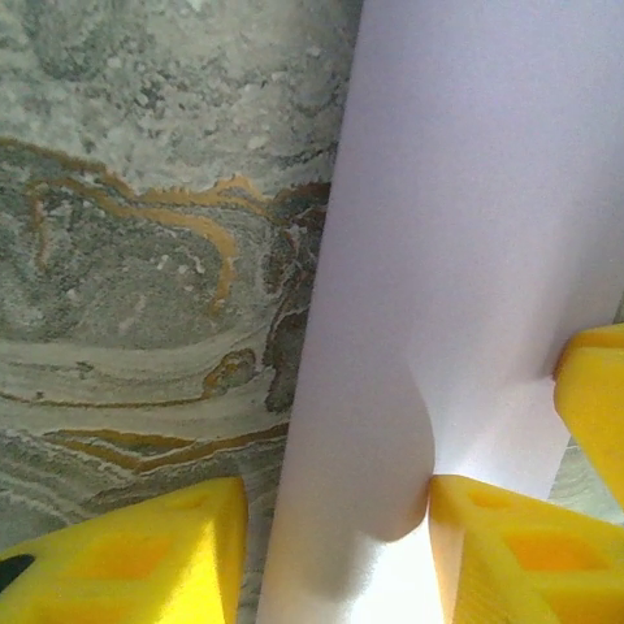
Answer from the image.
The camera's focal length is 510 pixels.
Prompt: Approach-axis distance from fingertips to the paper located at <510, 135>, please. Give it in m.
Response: 0.026m

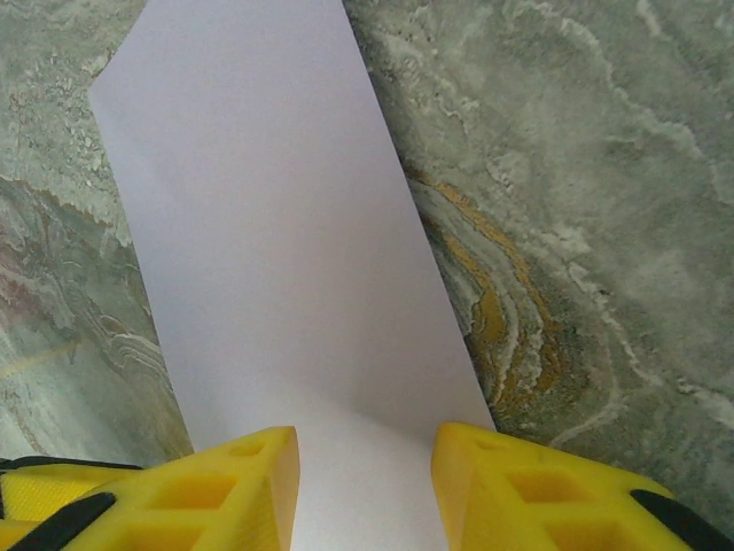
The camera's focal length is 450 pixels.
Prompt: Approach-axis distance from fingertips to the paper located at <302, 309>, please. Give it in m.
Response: 0.023m

